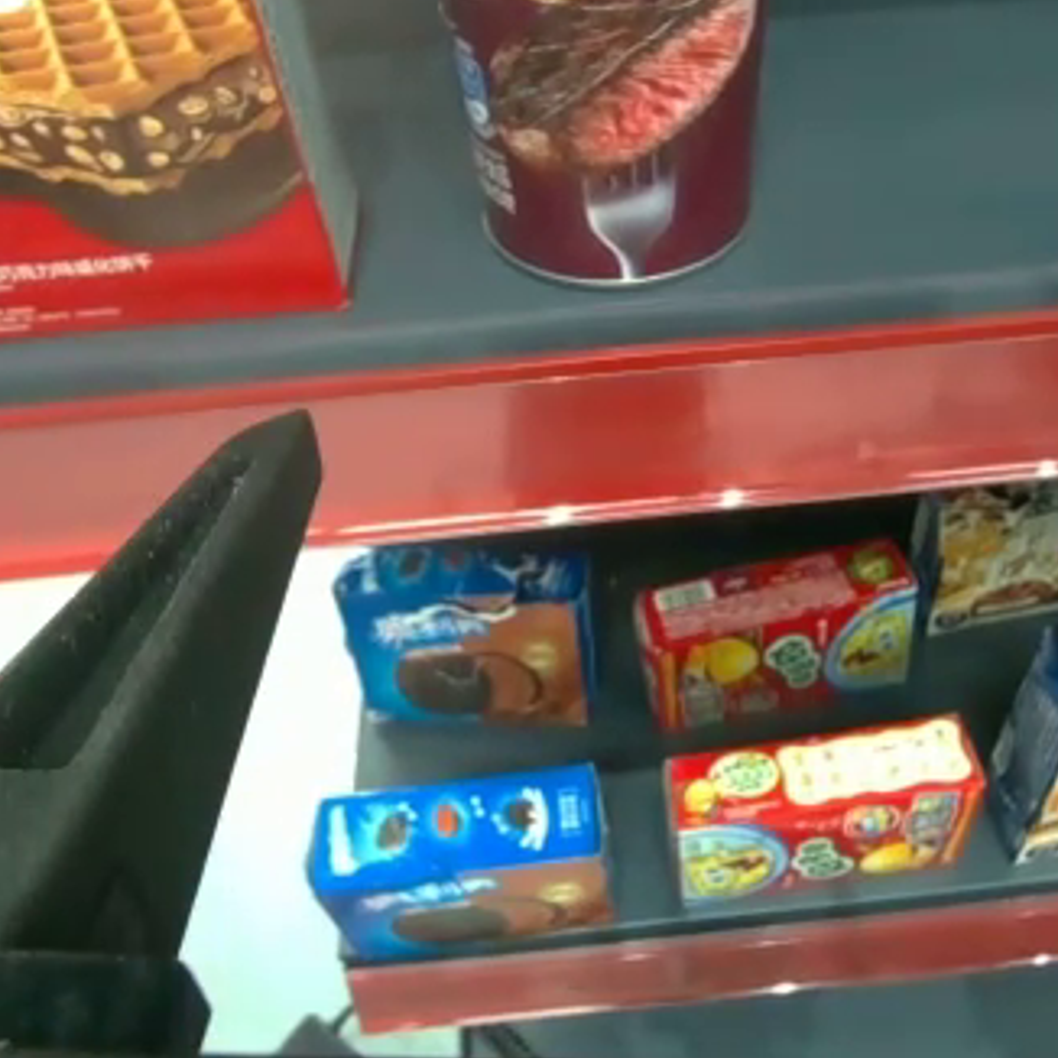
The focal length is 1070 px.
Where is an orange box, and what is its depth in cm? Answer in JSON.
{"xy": [799, 812], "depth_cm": 46.8}
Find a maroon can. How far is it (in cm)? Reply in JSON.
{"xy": [598, 8], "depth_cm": 19.2}
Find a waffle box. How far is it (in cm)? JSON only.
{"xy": [50, 118], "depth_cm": 19.6}
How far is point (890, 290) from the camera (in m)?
0.233
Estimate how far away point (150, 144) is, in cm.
20.2
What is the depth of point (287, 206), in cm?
21.6
